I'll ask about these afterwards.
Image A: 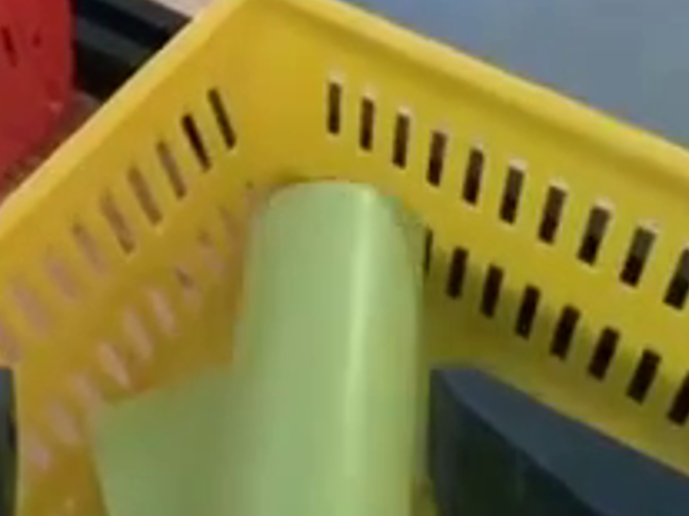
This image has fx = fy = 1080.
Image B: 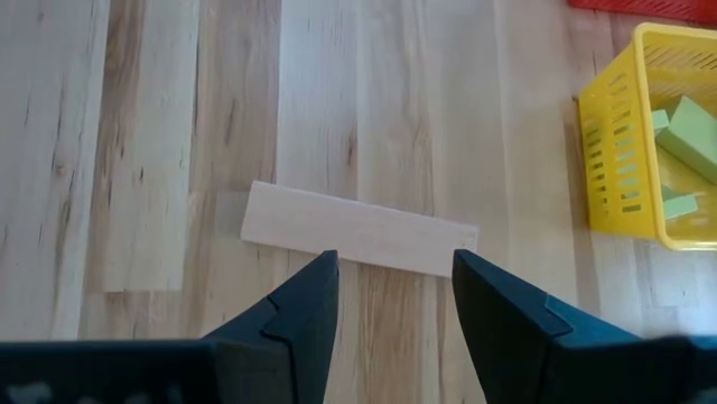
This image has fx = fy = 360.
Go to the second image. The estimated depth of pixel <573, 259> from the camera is 22.2 cm.
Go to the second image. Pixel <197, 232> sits 18.4 cm from the camera.
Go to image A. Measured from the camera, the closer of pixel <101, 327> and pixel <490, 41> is pixel <101, 327>.
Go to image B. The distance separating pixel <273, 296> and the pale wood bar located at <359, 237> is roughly 11.6 cm.
